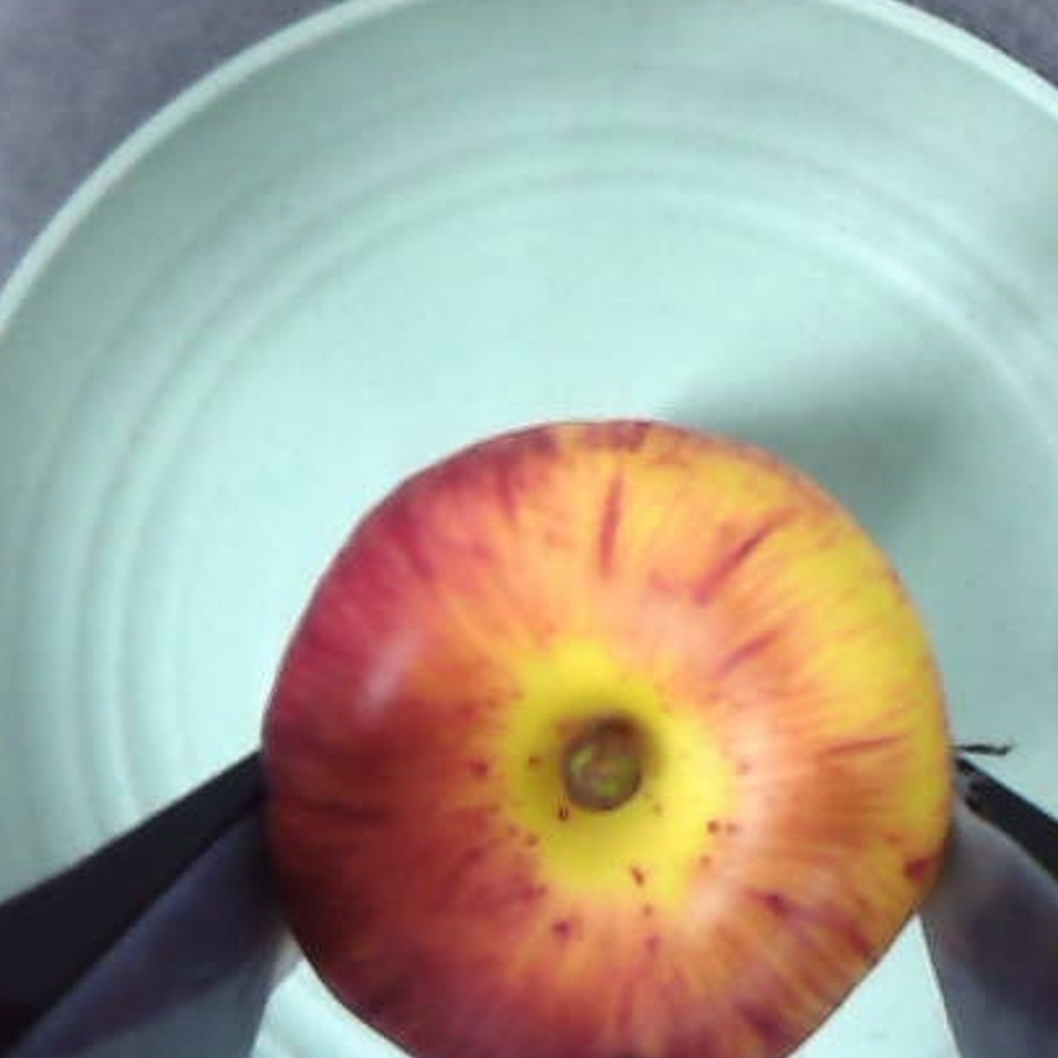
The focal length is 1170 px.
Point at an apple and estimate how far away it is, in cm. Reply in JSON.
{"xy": [610, 766], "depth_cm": 10.6}
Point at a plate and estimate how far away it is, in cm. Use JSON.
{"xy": [742, 198], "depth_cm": 17.3}
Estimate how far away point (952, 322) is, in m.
0.171
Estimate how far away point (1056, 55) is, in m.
0.179
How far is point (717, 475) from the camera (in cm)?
11.0
